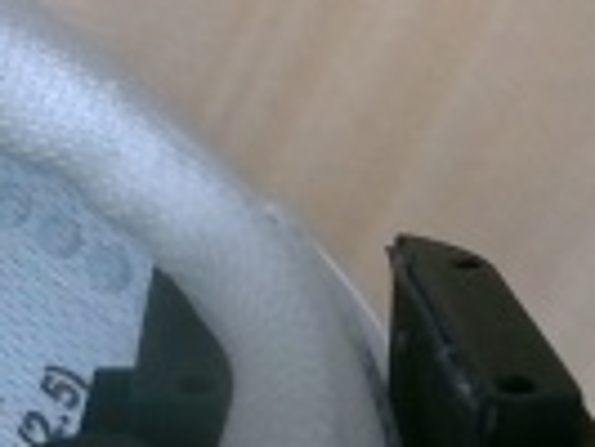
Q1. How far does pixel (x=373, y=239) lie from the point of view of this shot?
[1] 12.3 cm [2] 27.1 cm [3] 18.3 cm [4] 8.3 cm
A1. 3

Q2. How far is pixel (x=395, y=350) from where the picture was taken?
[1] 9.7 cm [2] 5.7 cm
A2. 1

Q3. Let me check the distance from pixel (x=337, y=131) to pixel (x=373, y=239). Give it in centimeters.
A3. 2.1 cm

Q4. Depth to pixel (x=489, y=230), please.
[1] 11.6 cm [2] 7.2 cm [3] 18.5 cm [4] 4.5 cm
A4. 3

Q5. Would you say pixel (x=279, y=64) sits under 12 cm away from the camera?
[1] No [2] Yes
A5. 1

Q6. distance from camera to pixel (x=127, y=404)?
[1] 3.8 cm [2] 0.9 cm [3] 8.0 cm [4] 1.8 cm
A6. 3

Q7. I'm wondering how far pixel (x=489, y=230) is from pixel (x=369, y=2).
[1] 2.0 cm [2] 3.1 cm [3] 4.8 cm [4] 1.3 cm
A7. 3

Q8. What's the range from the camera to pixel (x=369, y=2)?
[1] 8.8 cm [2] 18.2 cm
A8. 2

